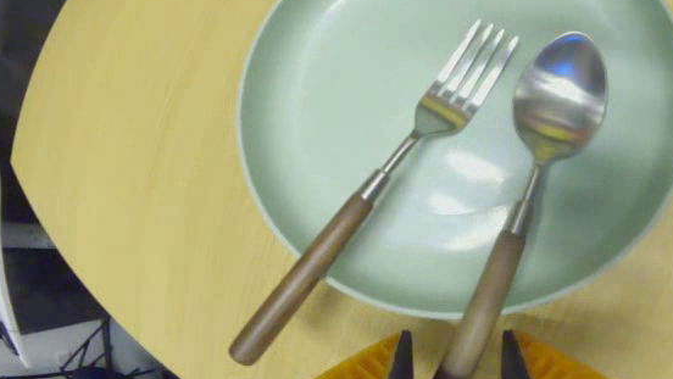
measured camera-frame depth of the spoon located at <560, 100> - 12.7 cm
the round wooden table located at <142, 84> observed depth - 27.0 cm
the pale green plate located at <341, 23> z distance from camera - 18.2 cm
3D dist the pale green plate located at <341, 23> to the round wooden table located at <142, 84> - 18.2 cm
